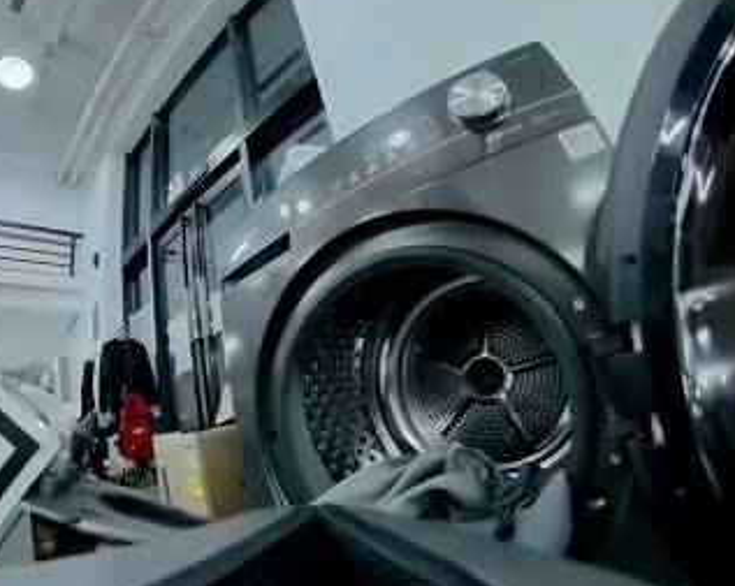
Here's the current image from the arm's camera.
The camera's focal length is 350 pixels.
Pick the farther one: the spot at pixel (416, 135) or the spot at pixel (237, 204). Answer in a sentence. Depth comparison of the spot at pixel (416, 135) and the spot at pixel (237, 204): the farther is the spot at pixel (237, 204).
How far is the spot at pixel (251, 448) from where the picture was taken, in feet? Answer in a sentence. Measured from the camera, the spot at pixel (251, 448) is 1.6 feet away.
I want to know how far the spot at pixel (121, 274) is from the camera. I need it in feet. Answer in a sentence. The depth at the spot at pixel (121, 274) is 12.1 feet.
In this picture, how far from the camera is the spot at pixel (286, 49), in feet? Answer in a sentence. Seen from the camera, the spot at pixel (286, 49) lies at a depth of 9.1 feet.
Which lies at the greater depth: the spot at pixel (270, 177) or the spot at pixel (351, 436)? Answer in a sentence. Seen from the camera, of the spot at pixel (270, 177) and the spot at pixel (351, 436) the further one is the spot at pixel (270, 177).
